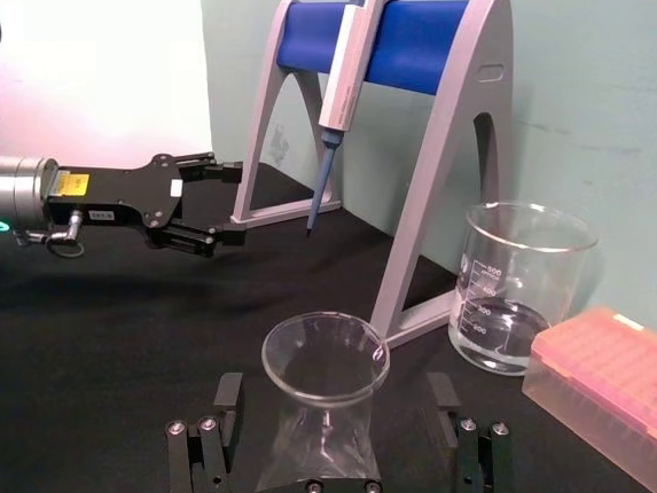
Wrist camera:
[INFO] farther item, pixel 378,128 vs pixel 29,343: pixel 378,128
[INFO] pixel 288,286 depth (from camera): 47 cm
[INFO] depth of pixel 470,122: 34 cm
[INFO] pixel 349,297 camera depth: 46 cm
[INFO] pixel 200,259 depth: 51 cm
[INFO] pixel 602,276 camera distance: 38 cm
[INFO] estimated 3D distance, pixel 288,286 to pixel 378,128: 24 cm
